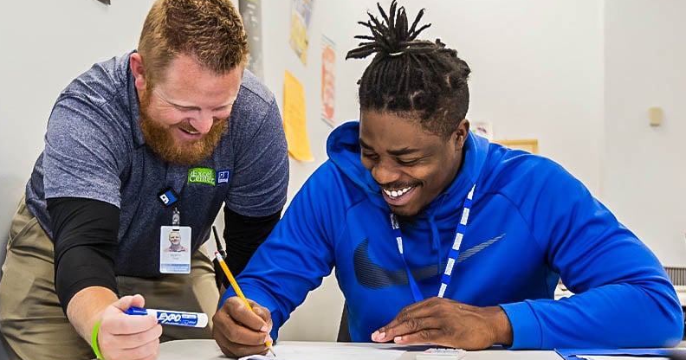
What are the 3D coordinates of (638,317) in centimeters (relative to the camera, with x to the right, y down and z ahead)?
(48, 22, 144)

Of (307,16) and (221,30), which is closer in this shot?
(221,30)

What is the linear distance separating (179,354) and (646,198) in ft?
16.3

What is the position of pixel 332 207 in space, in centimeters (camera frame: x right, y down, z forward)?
(-2, 5, 171)

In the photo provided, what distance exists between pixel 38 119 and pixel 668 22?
4974mm

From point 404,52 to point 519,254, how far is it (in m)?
0.43

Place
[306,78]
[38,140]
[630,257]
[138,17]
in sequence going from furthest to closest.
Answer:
[306,78], [138,17], [38,140], [630,257]

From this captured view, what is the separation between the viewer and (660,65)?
5880 mm

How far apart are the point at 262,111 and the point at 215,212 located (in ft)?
0.84

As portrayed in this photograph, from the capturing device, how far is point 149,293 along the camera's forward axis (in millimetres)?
1926

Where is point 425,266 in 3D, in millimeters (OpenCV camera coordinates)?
(153, 161, 1645)

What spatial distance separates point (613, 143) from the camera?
592 cm

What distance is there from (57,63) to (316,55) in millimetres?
2286

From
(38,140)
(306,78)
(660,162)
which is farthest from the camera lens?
(660,162)

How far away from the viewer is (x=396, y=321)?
1.40m

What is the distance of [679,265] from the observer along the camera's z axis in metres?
5.76

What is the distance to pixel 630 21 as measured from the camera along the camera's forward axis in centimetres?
592

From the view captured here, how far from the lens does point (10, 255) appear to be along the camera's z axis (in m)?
1.68

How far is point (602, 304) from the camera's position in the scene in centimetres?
144

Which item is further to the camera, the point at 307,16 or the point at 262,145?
the point at 307,16

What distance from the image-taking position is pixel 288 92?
11.7 ft

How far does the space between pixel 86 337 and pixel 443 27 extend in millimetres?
5596

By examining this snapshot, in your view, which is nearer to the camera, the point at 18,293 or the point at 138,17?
the point at 18,293
